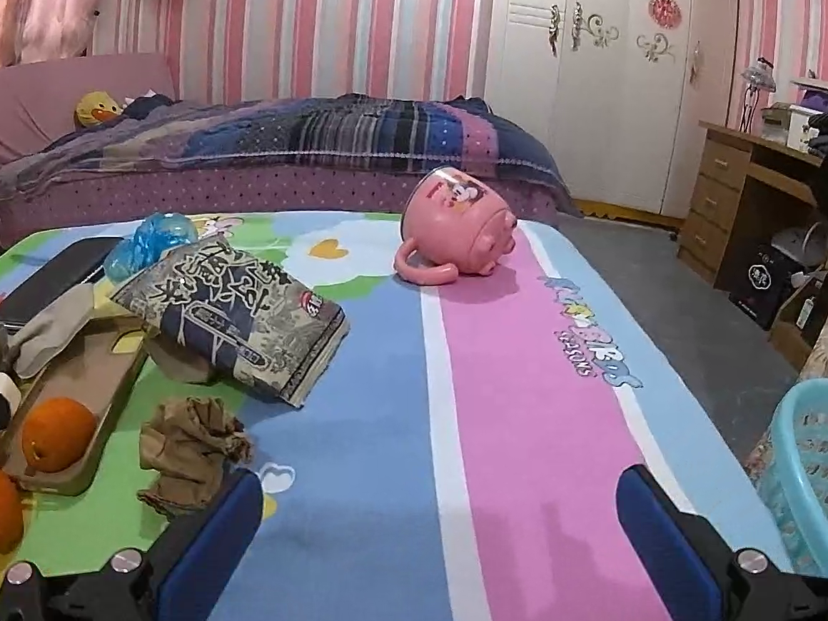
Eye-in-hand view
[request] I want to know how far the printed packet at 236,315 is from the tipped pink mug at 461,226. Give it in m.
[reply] 0.178m.
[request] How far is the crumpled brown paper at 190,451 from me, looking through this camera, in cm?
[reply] 15.0cm.
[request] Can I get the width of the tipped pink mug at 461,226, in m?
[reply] 0.092m.
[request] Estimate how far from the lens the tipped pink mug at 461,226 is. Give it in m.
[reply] 0.320m.
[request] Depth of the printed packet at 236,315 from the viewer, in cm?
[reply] 21.4cm.
